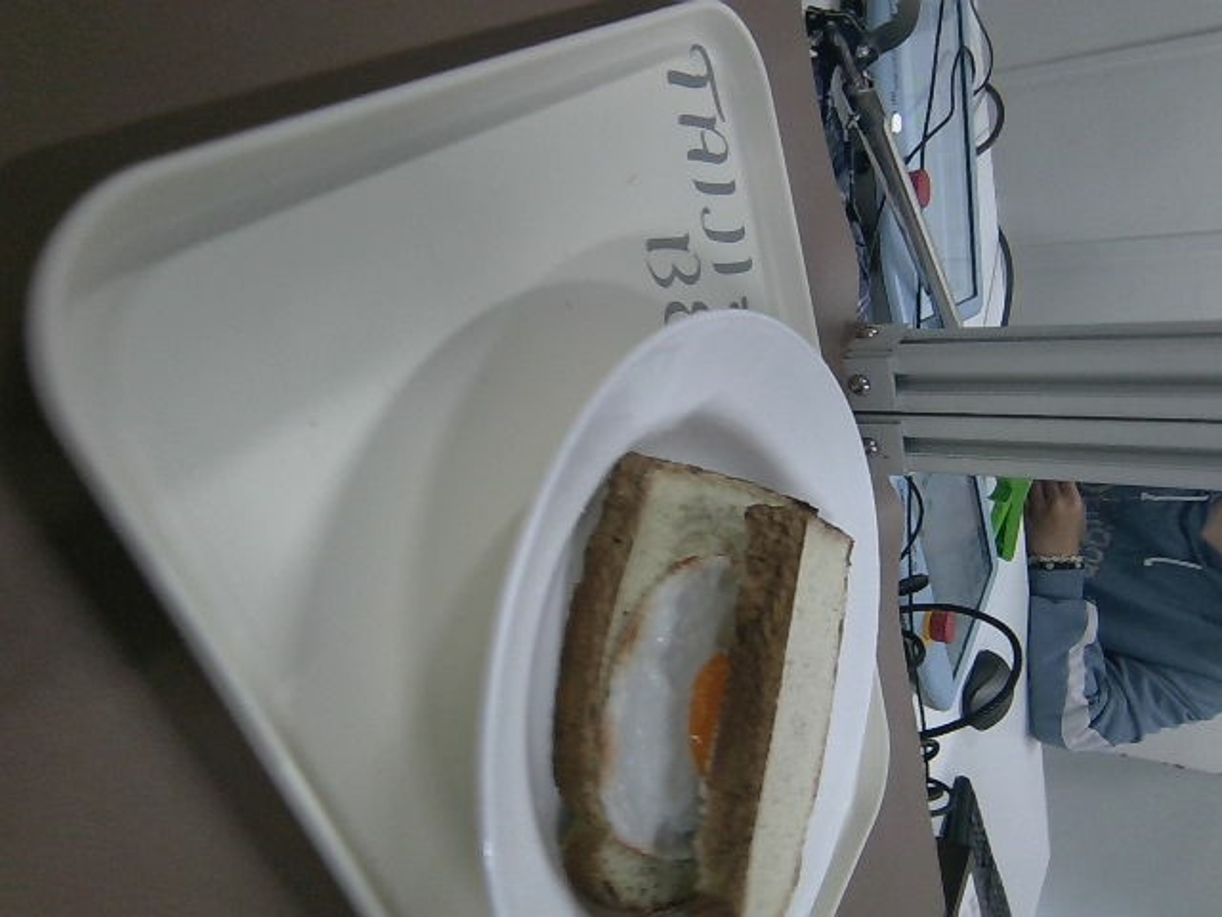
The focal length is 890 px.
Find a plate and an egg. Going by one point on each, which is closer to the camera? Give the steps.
Plate: pixel (728, 392), depth ≈ 29.1 cm
Egg: pixel (669, 663), depth ≈ 25.8 cm
Compare the depths: 25.8 < 29.1
Answer: egg
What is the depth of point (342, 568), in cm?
19.8
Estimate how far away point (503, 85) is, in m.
0.229
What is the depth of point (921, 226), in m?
0.627
